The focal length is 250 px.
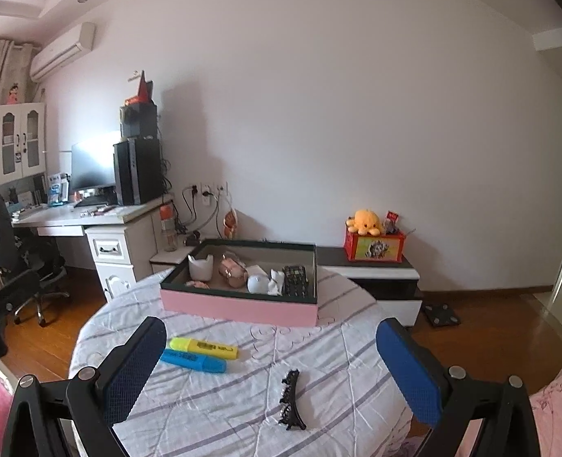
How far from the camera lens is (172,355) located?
299 millimetres

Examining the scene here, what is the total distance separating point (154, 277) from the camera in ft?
1.731

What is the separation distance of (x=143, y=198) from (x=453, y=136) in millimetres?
1943

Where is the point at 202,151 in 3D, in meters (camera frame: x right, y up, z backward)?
(-0.470, 0.479, -1.438)

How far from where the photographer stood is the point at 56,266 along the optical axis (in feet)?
4.274

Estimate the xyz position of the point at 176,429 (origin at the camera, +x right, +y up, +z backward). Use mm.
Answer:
(-115, -223, -196)

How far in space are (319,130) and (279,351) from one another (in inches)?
50.90

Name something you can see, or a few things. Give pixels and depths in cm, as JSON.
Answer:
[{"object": "black remote control", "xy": [295, 281], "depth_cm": 47.6}, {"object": "black toothed hair clip", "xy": [291, 400], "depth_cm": 24.5}, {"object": "yellow highlighter pen", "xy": [204, 348], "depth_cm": 32.1}, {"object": "white cat-eared cup", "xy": [201, 267], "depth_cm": 50.3}, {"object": "rose-gold metal cylinder", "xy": [233, 275], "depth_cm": 49.3}]

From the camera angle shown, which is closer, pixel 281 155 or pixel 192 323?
pixel 192 323

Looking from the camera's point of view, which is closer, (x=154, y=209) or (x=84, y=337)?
(x=84, y=337)

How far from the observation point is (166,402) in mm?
230

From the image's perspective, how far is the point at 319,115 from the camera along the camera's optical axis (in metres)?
1.342

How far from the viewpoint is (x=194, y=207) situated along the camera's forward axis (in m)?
1.529

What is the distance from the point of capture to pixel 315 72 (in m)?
1.268

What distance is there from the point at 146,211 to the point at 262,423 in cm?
125.8

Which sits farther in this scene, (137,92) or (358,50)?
(358,50)

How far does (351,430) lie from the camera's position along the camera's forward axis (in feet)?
0.674

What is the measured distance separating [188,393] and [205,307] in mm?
169
